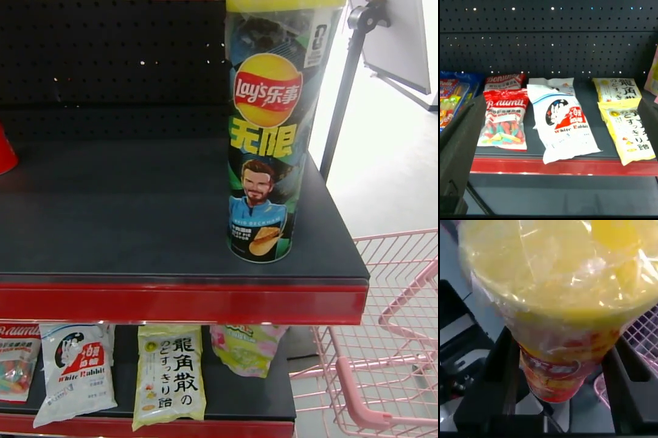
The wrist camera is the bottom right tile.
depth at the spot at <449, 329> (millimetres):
551
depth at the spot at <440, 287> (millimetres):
613
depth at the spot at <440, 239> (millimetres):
1855
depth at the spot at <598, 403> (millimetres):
973
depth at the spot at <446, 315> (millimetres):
572
